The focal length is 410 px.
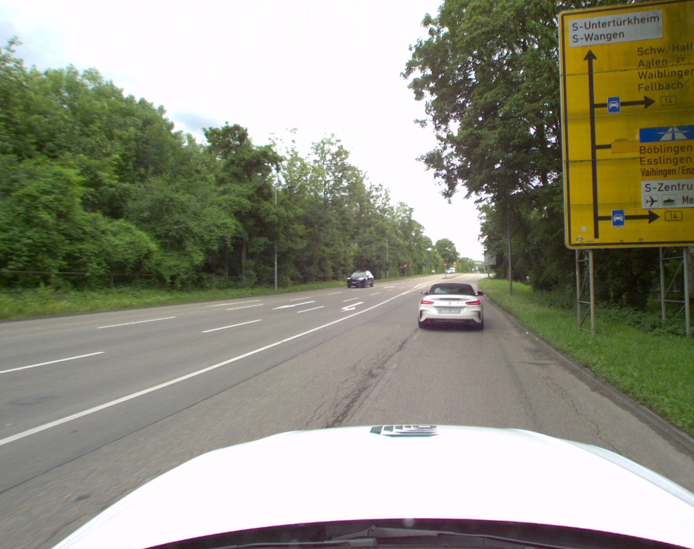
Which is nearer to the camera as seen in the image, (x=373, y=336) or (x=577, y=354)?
(x=577, y=354)

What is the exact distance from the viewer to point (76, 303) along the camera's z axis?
16905 millimetres

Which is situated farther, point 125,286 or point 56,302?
point 125,286

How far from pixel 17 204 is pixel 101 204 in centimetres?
678

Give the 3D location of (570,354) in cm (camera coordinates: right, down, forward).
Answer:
(397, 139, 677)

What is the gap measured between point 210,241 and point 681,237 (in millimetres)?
22103

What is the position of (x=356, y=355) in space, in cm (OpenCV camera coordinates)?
(24, 151, 774)

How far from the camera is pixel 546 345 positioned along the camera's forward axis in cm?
830

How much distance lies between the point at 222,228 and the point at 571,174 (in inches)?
782

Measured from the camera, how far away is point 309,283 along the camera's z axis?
1497 inches

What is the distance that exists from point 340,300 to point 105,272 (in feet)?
36.1

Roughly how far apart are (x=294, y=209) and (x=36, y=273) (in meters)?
18.9

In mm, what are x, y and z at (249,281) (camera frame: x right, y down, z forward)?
(-6153, 432, 27821)

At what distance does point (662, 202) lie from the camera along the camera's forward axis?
8213 mm

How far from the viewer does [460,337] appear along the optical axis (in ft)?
32.1

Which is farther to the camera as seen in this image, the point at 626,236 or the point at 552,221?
the point at 552,221

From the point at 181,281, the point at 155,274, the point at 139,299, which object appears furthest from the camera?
the point at 181,281

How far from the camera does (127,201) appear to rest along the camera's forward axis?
22194mm

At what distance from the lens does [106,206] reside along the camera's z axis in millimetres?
23663

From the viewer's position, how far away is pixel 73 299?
17.4 m

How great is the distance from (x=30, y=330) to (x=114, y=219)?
14.1m

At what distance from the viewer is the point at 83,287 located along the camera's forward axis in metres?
18.8

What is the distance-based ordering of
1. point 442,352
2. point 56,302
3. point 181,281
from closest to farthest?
point 442,352 → point 56,302 → point 181,281
